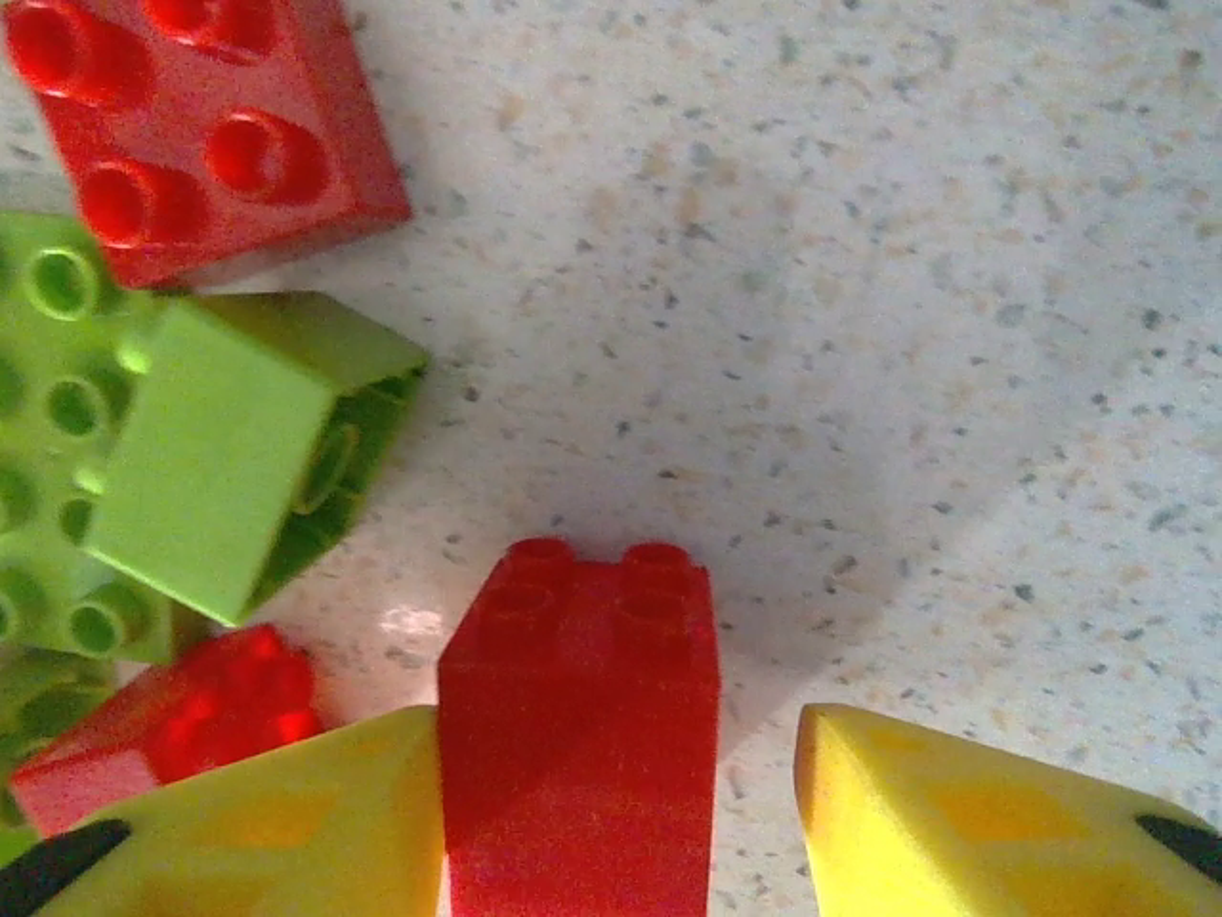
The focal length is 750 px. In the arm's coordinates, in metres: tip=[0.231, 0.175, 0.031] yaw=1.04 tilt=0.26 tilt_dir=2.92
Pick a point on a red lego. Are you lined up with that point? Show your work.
Red lego: at (579, 746)
Where the gripper would land: (625, 743)
Error right in the picture ≈ -0.004 m
Error up in the picture ≈ 0.006 m
Picture right, in the arm's axes = (cos(yaw), sin(yaw)) = (cos(1.04), sin(1.04)) = (0.506, 0.862)
Picture up, in the arm's axes = (-sin(yaw), cos(yaw)) = (-0.862, 0.506)
Move = error right × picture right + error up × picture up = -0.004 × (0.506, 0.862) + 0.006 × (-0.862, 0.506) = (-0.007, 0.000) m
Target = tip + move = (0.231, 0.175) + (-0.007, 0.000) = (0.224, 0.175) m
Distance to move = √((-0.007)² + 0.000²) = 0.007 m
Lined up (within 0.02 m)? 0.007 < 0.02, so yes
